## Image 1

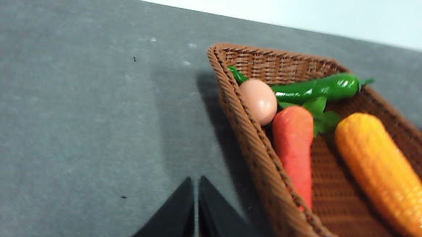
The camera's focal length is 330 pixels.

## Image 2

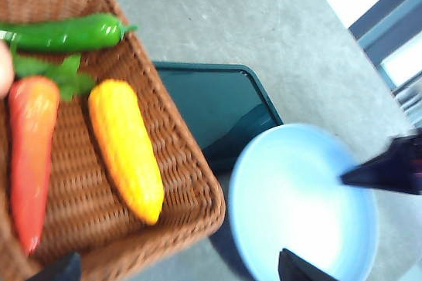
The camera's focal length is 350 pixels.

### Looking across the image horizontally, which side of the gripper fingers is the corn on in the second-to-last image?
right

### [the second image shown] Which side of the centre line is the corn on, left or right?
left

